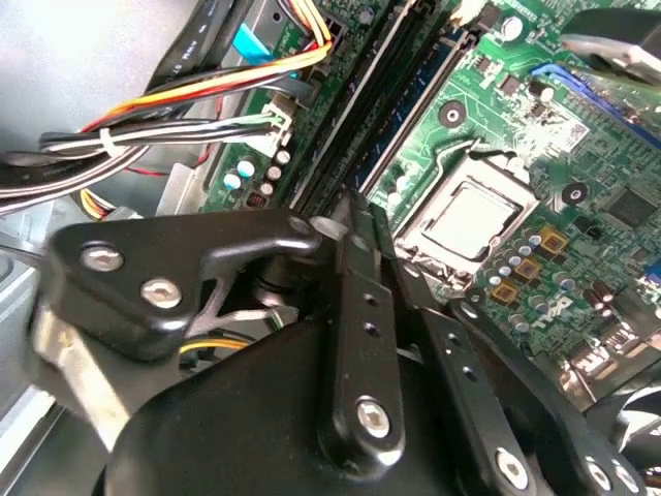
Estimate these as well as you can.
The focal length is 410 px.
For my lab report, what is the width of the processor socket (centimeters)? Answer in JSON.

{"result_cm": 5.9}

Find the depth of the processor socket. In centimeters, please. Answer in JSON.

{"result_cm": 19.7}

